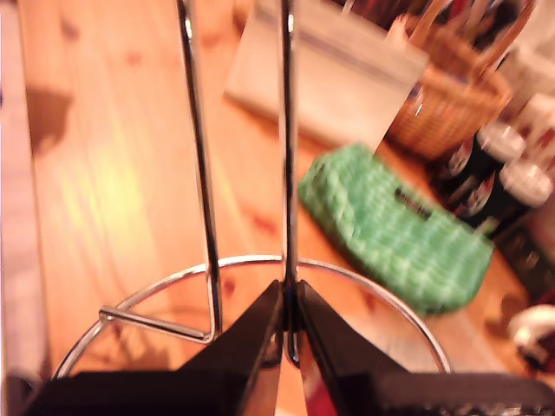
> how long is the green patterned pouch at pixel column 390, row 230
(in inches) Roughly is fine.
around 8 inches
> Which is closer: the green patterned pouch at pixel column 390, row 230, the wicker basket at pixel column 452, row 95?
The green patterned pouch is nearer the lens.
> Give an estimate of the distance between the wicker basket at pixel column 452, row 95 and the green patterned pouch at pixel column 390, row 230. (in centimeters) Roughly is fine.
Roughly 21 centimeters in a straight line.
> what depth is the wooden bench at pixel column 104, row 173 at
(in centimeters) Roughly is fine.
38 centimeters or so.
